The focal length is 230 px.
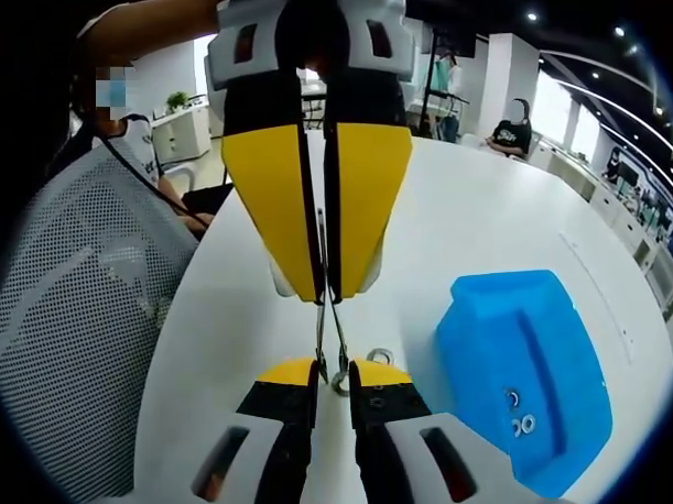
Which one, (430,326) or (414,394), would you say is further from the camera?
(430,326)

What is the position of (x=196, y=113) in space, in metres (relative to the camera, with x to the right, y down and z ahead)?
(-1.875, -1.866, 2.306)

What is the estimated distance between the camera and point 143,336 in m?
0.150

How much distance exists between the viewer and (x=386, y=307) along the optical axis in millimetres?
179

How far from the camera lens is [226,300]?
176 millimetres

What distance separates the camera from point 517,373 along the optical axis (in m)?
0.124

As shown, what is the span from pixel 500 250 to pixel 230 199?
14.39 inches

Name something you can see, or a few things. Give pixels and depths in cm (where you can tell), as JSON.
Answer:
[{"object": "loose washer", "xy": [379, 355], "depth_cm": 14.8}, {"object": "tweezers", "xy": [321, 329]}]

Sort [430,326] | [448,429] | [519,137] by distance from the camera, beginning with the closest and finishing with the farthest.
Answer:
[448,429]
[430,326]
[519,137]

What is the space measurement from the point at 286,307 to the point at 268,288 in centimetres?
2.6

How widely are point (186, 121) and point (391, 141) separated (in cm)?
342.7

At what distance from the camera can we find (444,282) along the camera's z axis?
19.9cm

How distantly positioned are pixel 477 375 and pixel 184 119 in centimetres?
350.7

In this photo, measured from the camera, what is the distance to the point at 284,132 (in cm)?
5.2

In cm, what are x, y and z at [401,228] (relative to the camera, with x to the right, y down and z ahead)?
(7.4, -2.7, 25.8)

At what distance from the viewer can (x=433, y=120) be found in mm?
1806

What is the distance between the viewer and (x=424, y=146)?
536 mm

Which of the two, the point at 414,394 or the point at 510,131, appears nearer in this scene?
the point at 414,394
